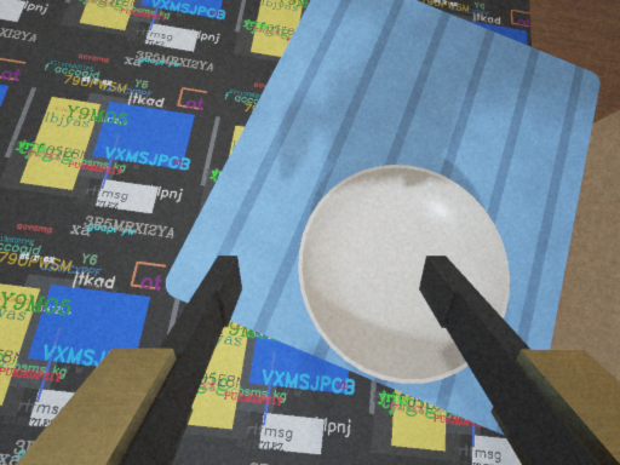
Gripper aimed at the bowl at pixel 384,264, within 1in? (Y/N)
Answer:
N.
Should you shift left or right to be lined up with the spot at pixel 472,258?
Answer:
Right.
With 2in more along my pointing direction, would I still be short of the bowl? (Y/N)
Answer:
Y.
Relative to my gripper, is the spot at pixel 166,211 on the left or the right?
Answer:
Left.
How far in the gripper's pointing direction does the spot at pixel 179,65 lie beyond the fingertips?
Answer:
8.2in.
